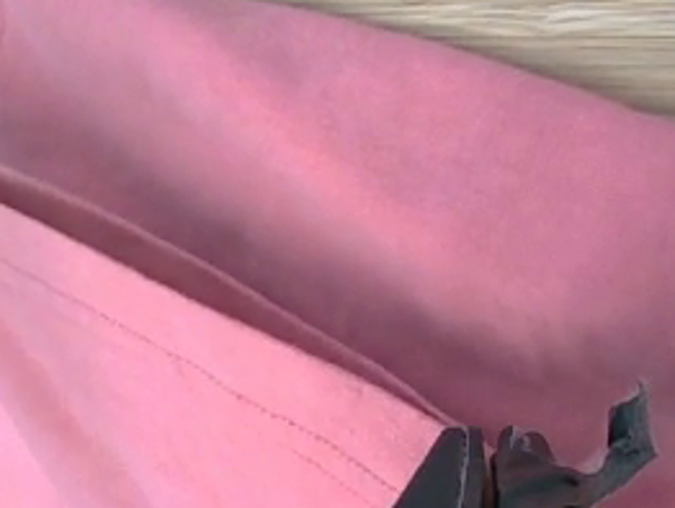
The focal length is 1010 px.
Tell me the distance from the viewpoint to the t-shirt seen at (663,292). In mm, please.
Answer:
~139 mm
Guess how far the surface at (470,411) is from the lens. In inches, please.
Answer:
~6.6 in
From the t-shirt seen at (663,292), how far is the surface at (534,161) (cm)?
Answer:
~3.1 cm
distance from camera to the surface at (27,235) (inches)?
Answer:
~10.0 in
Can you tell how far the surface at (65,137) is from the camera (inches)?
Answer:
~10.0 in
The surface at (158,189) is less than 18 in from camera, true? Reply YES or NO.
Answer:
YES
